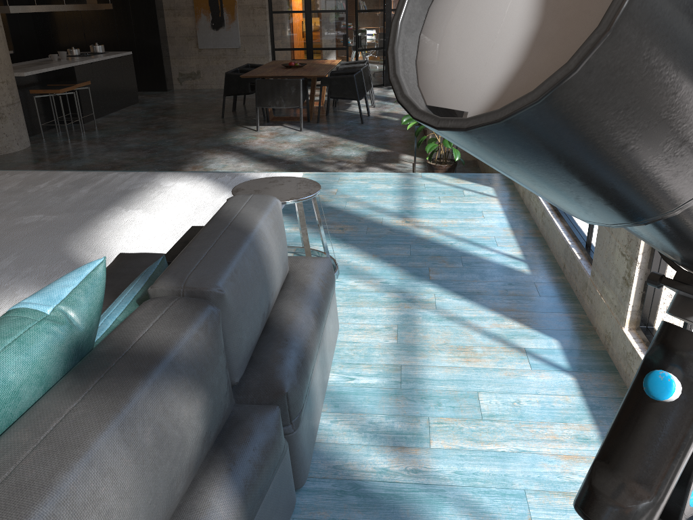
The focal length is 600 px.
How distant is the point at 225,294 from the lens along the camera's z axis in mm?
1560

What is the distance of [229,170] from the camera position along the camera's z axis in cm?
696

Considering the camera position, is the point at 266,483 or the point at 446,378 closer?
the point at 266,483

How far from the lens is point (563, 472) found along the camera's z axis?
1.85 metres

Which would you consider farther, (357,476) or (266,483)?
(357,476)

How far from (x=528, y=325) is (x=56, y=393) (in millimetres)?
2056

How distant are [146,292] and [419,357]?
3.84 ft

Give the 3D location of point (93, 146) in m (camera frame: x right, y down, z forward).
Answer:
(-3.47, -1.56, 8.24)

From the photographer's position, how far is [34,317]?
3.89 ft

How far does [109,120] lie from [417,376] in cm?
926

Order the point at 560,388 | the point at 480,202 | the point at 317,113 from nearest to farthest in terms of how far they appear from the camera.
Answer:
the point at 560,388
the point at 480,202
the point at 317,113

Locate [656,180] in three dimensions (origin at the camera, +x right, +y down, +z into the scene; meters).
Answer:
(0.14, -0.04, 0.27)

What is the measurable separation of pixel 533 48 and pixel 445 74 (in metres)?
0.04

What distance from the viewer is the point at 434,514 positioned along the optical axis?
1.71 m

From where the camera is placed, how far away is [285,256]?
7.14ft

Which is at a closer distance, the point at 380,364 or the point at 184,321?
the point at 184,321

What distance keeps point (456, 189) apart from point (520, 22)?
441 cm

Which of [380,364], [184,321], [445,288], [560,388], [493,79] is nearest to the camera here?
[493,79]

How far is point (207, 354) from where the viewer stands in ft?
4.52

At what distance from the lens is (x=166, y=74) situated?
1306 centimetres

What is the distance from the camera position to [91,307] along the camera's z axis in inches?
50.1

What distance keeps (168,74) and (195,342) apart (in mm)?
13052

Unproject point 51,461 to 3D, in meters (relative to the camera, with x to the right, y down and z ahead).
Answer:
(-0.47, 0.32, 0.96)
